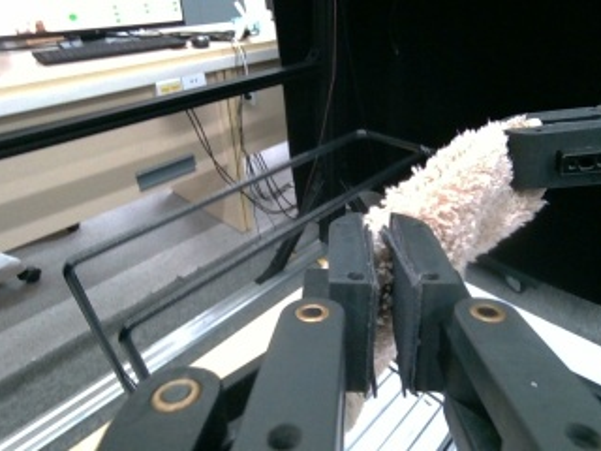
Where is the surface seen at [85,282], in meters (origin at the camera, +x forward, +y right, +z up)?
(1.532, -0.775, -0.208)

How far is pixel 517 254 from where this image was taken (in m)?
1.34

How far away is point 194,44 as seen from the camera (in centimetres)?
138.7

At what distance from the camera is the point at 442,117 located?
128.2cm

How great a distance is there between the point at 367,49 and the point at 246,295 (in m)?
0.91

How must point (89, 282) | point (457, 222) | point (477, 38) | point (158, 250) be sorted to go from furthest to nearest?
point (158, 250), point (89, 282), point (477, 38), point (457, 222)

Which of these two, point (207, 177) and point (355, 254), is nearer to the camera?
point (355, 254)

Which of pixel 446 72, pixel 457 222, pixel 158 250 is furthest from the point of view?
pixel 158 250

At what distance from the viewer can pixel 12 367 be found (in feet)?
4.05

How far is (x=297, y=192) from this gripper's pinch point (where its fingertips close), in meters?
1.52

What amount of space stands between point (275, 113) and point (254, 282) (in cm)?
67.4

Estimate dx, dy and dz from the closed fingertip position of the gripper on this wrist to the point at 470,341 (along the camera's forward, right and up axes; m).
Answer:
(-0.053, 0.005, -0.011)

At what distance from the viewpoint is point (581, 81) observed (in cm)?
95.8

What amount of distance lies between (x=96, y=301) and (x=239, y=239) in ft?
1.84

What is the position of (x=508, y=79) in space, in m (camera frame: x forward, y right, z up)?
(1.085, 0.579, 0.407)

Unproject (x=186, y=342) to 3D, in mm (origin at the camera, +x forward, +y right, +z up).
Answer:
(1285, -348, -363)

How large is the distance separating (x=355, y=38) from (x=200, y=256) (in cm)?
97.9

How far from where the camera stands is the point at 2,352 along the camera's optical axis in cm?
128.5

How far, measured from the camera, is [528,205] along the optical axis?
0.16 meters

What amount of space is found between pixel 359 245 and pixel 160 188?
1436mm

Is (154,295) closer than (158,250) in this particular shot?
Yes

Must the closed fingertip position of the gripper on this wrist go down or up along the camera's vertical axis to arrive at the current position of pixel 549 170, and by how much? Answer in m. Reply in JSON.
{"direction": "up", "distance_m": 0.028}

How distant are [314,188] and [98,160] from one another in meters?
0.70

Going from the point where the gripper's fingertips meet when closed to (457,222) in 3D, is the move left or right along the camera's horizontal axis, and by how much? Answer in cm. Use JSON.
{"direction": "right", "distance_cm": 3.0}

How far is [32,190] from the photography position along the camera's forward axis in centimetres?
117.1

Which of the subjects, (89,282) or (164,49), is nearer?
(164,49)

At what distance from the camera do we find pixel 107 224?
1863mm
